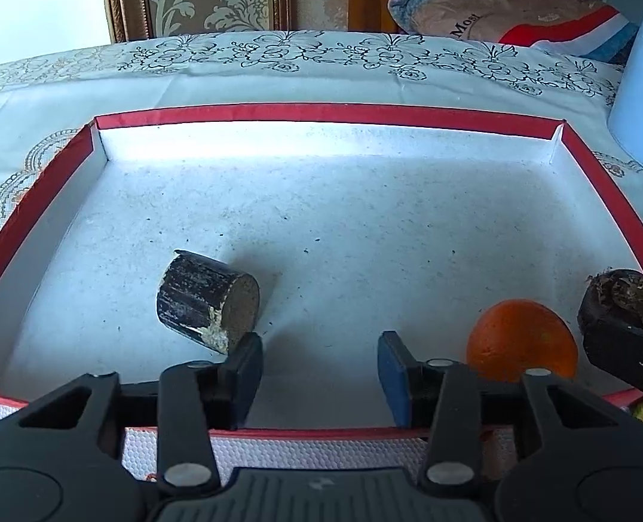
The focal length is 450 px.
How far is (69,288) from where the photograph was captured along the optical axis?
7.90 inches

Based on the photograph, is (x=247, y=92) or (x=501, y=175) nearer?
(x=501, y=175)

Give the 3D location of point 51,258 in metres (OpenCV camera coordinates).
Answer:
(-0.147, 0.000, 0.212)

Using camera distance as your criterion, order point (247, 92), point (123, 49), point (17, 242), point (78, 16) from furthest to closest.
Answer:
point (78, 16) → point (123, 49) → point (247, 92) → point (17, 242)

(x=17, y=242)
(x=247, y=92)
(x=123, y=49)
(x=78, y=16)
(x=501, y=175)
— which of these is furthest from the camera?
(x=78, y=16)

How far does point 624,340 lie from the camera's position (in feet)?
0.423

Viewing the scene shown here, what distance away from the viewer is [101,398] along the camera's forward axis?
80 mm

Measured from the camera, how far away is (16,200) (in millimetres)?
255

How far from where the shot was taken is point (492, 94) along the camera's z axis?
1.222 feet

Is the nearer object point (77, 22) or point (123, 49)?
point (123, 49)

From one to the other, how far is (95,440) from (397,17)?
109.7 cm

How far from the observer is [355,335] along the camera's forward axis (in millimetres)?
188

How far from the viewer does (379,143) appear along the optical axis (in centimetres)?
27.3

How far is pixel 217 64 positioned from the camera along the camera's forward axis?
0.408 meters

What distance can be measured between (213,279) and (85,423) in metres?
0.096

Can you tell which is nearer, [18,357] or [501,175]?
[18,357]

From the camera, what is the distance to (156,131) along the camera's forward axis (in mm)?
263

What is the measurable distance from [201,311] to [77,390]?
76 mm

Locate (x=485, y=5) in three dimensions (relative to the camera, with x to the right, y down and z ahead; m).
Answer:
(0.424, -0.649, 0.956)

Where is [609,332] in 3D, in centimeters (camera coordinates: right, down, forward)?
(10.4, 2.7, 13.6)

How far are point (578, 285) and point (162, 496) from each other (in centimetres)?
21.7

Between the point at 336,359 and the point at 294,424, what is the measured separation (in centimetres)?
3.3

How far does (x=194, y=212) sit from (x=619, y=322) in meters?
0.214
